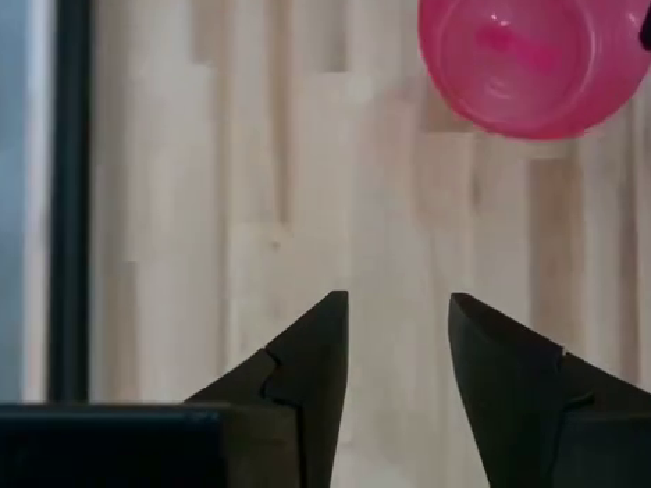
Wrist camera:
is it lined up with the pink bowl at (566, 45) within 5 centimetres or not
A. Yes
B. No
B.
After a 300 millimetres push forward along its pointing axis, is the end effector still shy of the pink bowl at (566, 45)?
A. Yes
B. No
B.
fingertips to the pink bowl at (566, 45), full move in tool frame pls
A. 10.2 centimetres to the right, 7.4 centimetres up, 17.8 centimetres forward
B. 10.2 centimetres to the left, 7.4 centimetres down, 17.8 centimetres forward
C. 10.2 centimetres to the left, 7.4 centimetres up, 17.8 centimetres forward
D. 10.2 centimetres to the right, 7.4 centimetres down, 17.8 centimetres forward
A.
